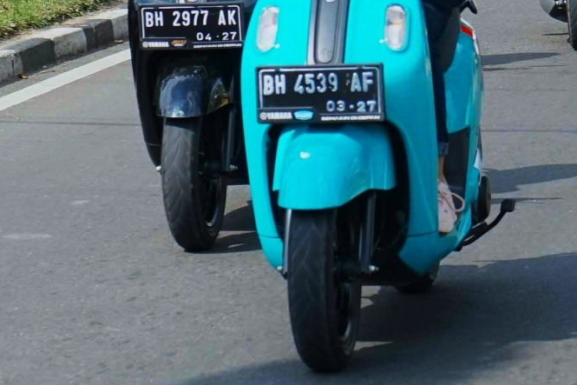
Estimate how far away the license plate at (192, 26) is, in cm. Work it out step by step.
Opposite edges: (140, 27), (244, 25)
True span: about 32.1 cm
Apparent span = sqrt((244 - 140)^2 + (27 - 25)^2) = 104 px
Focal length: about 1830 px
Depth = focal length * true span / apparent span = 1830 * 32.1 / 104 = 564.8 cm
